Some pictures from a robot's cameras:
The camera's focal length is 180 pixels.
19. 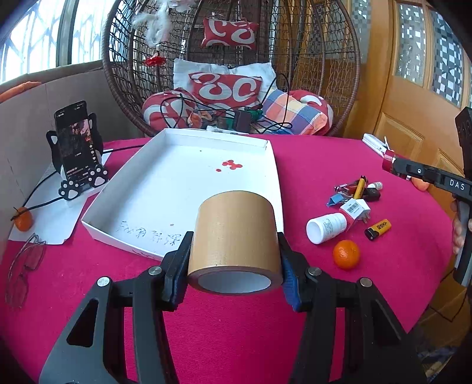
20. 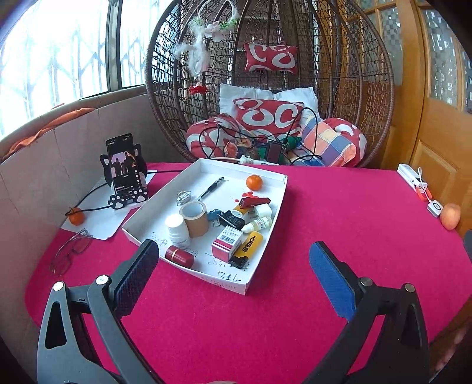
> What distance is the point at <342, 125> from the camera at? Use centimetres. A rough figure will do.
Around 57 cm.
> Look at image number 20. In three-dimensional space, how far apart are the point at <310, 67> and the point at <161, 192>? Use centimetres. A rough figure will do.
Around 107 cm.
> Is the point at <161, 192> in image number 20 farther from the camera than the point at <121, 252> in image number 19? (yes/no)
Yes.
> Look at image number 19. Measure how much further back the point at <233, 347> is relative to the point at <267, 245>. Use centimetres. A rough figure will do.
Around 4 cm.
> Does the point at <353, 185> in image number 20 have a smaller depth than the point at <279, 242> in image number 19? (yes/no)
No.
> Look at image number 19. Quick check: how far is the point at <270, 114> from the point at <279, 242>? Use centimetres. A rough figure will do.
Around 73 cm.
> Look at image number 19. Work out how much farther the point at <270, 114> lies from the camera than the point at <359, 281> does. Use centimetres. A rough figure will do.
Around 66 cm.
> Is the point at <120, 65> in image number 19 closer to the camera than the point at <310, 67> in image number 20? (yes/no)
Yes.
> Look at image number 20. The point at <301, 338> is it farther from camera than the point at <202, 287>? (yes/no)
No.
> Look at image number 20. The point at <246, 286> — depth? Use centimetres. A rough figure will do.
Around 21 cm.
